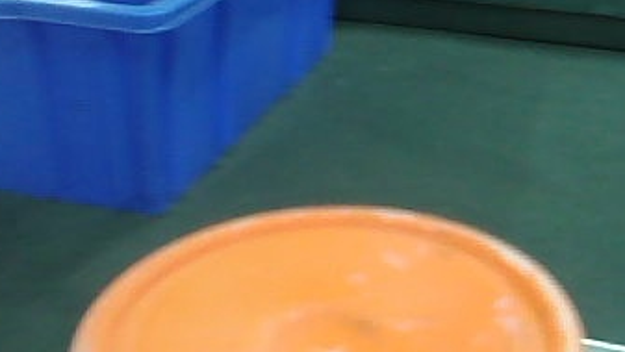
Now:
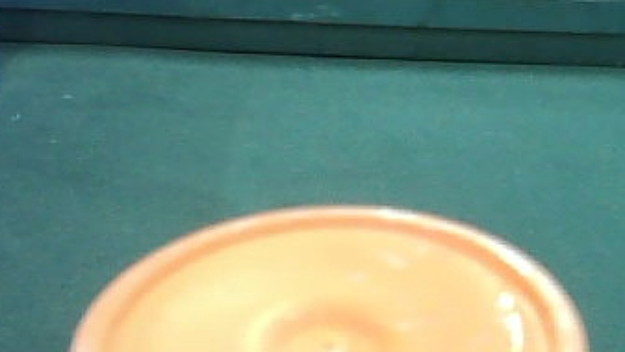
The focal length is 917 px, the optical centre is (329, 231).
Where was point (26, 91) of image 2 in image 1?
[347, 61]
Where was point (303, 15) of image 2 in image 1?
[606, 10]
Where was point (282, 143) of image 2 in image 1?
[585, 125]
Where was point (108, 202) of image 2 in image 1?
[428, 160]
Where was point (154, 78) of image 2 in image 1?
[460, 59]
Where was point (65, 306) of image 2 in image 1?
hidden
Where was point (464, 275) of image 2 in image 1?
moved
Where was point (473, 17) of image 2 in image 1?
out of view
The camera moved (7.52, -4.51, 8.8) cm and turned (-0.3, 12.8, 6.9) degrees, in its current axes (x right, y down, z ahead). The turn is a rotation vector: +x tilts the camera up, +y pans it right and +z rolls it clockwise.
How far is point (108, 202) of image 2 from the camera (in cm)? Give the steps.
In image 1: (428, 160)
Lens distortion: small
Without the rotation = (428, 160) rotated by (0.3, -12.8, -6.9) degrees = (213, 156)
Disparity in x = 213 − 108 = 105 px
Pixels from centre = 213 − 329 = -116 px
Depth = (focal length × move right − pixels from centre × move ahead) / disparity = (917 × 7.52 − (-116) × 8.8) / 105 = (6895.84 − (-1020.8)) / 105 = 7916.64 / 105 = 75.4 cm
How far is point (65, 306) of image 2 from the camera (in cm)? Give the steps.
In image 1: hidden, so can't triangulate
Depth by eye ≈ 62.8 cm
